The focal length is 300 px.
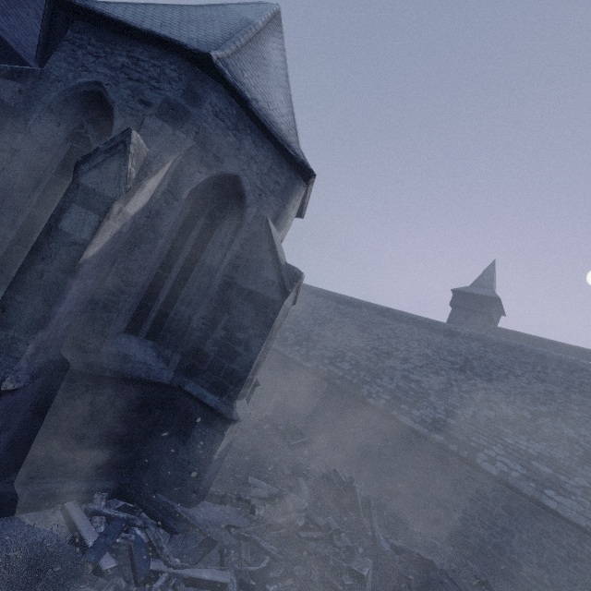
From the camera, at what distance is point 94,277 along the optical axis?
13.8 ft

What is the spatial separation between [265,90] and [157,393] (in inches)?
258

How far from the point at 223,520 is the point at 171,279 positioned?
4572 millimetres

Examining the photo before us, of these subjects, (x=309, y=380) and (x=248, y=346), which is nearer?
(x=248, y=346)

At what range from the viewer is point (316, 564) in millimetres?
5789

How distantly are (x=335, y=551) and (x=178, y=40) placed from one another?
10269 mm

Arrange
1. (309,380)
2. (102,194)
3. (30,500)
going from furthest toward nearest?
(309,380)
(30,500)
(102,194)

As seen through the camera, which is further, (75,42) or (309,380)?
(309,380)

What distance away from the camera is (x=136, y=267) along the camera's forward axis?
479cm

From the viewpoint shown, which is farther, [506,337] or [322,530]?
[506,337]

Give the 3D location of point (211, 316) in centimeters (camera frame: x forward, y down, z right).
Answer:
(611, 43, -175)

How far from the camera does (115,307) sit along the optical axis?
4.73m

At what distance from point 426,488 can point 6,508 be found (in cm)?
1202

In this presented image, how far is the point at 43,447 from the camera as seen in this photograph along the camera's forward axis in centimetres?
446

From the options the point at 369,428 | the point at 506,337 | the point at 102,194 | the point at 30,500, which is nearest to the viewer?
the point at 102,194

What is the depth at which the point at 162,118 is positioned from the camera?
15.4 ft

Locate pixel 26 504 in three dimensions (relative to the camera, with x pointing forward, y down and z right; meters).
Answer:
(4.43, 3.13, -4.03)

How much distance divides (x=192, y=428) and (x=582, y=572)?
37.1 feet

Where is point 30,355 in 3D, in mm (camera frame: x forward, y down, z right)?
(3576, 721, -3202)

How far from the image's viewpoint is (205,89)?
4914 millimetres

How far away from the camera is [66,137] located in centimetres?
506

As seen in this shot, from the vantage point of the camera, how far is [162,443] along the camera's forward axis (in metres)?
5.68

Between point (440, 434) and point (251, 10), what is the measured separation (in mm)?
14818
